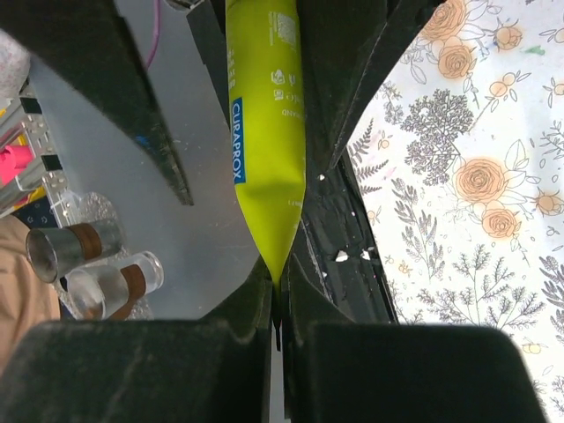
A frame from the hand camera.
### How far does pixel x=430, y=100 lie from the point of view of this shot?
31.2 cm.

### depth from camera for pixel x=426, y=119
It's roughly 31.7 cm from the lens.

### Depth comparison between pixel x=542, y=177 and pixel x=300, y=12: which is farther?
I'd go with pixel x=542, y=177.

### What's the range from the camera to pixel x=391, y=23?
Pixel x=391, y=23 sits about 9.5 cm away.

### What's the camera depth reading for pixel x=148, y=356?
About 3.2 cm.

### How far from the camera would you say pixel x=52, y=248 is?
48.2 cm or so.

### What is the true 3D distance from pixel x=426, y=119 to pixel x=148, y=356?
33.6 cm or so.

